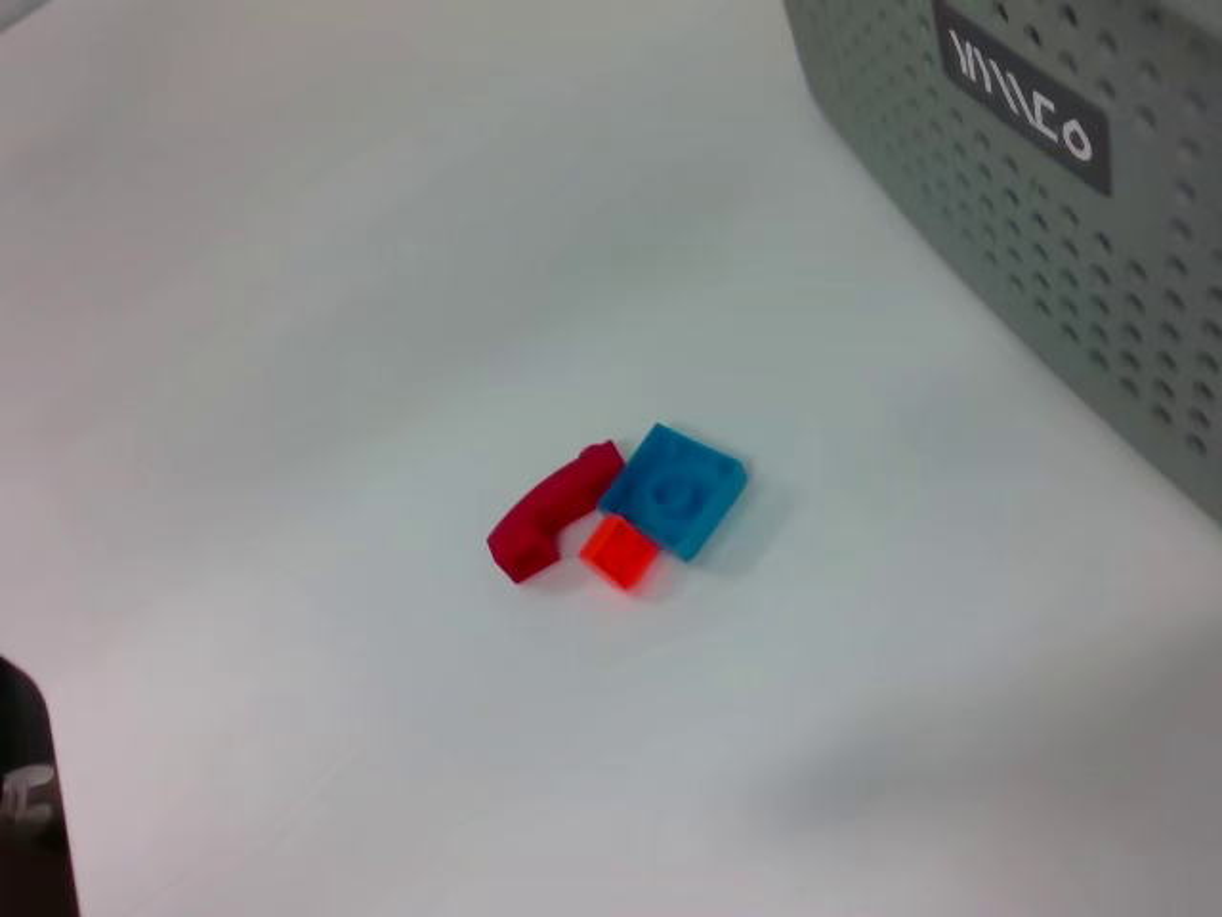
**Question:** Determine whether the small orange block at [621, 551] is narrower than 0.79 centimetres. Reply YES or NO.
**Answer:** NO.

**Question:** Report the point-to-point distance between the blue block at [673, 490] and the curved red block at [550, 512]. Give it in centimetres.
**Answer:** 3.8

